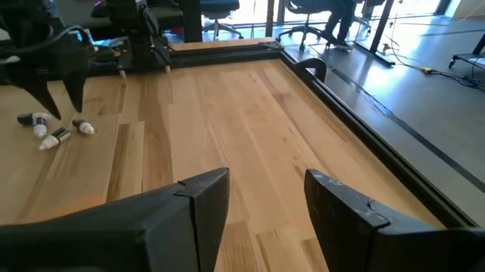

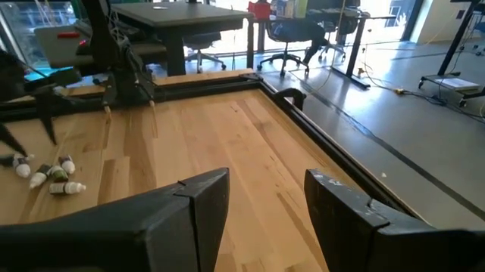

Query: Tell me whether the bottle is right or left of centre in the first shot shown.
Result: left
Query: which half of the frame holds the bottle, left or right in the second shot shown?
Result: left
